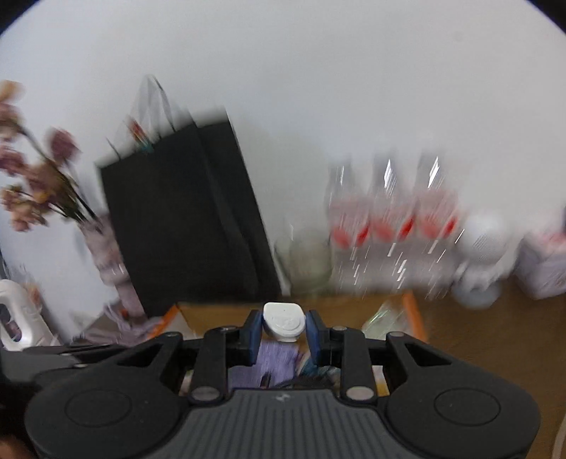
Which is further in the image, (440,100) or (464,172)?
(464,172)

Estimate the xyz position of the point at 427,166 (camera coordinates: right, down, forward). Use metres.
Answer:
(0.189, -0.116, 0.297)

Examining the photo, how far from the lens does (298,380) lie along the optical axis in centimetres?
27.6

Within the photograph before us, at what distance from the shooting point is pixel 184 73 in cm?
34.3

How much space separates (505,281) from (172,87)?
2.171 ft

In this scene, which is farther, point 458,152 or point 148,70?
point 148,70

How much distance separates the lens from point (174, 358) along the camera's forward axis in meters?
0.074

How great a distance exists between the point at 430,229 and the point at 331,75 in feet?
0.815

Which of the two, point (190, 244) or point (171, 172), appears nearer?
point (171, 172)

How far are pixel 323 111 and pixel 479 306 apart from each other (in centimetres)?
36.3

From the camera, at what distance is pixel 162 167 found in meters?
0.324

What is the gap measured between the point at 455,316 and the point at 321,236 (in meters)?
0.243

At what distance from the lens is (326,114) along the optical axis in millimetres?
325

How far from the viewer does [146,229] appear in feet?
1.237

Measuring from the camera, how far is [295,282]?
0.408 metres

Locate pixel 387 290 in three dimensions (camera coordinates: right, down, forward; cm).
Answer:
(16.4, 5.8, 39.3)

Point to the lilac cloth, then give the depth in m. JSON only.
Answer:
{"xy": [272, 360], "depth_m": 0.311}

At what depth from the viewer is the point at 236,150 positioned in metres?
0.361
